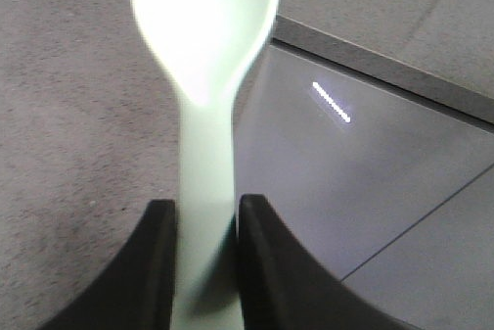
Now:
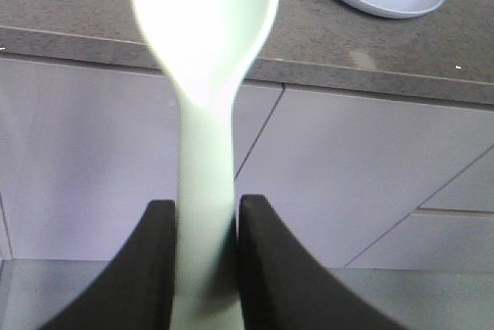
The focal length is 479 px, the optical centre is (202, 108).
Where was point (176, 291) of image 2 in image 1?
on the gripper
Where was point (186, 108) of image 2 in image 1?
moved
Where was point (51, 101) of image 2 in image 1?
[300, 95]
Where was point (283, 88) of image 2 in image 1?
out of view
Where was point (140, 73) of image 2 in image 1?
[391, 92]
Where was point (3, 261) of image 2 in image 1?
hidden
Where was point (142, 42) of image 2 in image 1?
[411, 65]
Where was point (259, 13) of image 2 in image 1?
moved
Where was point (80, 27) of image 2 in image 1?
[361, 40]
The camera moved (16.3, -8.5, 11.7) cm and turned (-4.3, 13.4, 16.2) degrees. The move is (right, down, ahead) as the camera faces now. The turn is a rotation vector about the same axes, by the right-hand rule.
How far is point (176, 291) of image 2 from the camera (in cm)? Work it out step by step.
In image 1: it moves with the camera, so can't triangulate
Depth ≈ 7.6 cm
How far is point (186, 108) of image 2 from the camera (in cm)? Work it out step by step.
In image 1: it moved, so can't triangulate
Depth ≈ 12.0 cm
